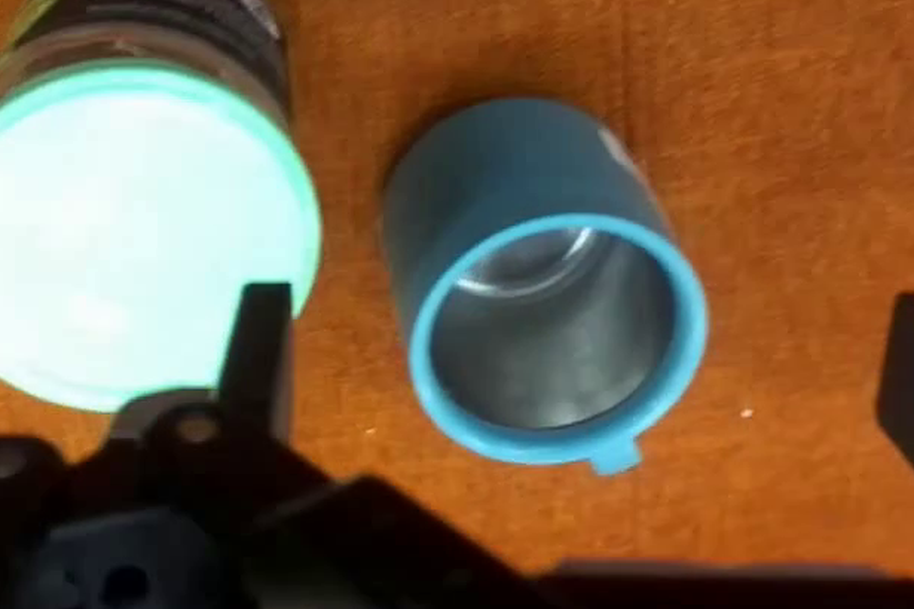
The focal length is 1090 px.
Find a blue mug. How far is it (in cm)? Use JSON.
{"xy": [531, 205], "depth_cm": 28.9}
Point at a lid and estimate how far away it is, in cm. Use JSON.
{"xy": [113, 232], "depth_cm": 24.2}
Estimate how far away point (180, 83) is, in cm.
23.3
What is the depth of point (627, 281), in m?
0.339
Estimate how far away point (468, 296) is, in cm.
36.5
